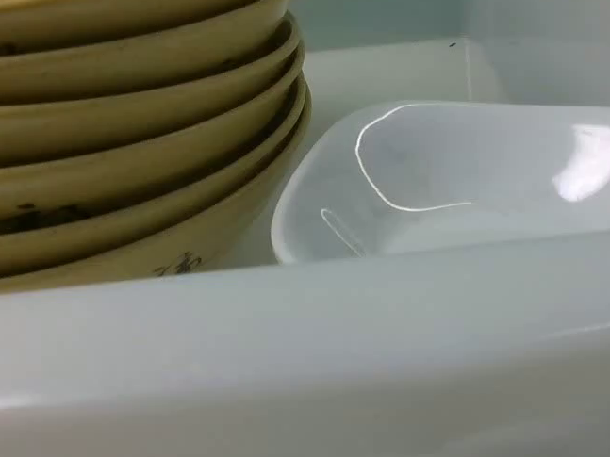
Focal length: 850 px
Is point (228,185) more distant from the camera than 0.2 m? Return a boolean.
True

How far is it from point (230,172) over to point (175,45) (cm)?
5.2 cm

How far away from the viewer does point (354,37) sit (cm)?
59.5 cm

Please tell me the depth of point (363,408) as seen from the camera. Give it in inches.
5.1 in

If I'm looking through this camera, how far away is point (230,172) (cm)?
29.4 cm

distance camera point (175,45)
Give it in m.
0.257 m

